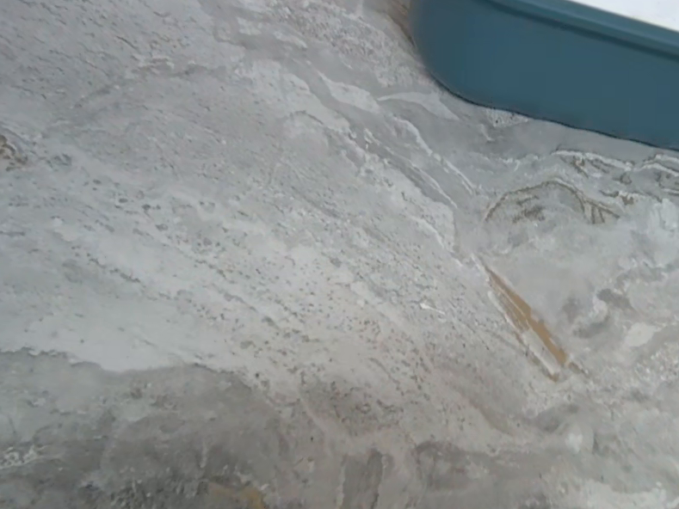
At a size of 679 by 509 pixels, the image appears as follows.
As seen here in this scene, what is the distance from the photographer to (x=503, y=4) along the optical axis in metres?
0.20

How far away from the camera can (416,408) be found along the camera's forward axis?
197 millimetres

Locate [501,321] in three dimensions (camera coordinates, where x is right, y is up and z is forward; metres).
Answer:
(0.061, -0.024, 0.213)

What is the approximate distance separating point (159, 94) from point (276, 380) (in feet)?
0.42

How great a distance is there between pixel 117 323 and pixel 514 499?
0.14 metres

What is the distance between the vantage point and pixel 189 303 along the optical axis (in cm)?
21.8

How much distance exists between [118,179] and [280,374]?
0.311 ft

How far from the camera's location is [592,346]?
0.21m

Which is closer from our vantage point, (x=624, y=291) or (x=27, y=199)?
(x=624, y=291)

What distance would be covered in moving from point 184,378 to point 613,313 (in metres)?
0.16

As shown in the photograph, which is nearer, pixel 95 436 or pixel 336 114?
pixel 95 436

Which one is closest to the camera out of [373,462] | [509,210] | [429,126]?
[373,462]

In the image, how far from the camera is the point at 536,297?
0.22 metres

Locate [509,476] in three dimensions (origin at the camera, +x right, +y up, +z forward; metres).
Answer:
(0.056, -0.070, 0.185)

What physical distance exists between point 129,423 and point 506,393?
11.9 cm

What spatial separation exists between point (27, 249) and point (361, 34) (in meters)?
0.16

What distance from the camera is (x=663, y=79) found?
212 mm

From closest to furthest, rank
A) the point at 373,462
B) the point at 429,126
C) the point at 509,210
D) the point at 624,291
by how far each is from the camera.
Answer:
the point at 373,462
the point at 624,291
the point at 509,210
the point at 429,126

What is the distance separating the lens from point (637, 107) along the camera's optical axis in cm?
23.0

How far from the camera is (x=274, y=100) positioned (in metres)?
0.27

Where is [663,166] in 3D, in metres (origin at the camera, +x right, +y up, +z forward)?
(0.156, 0.041, 0.252)

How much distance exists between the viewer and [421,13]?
0.25 m

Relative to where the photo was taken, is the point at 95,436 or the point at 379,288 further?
the point at 379,288
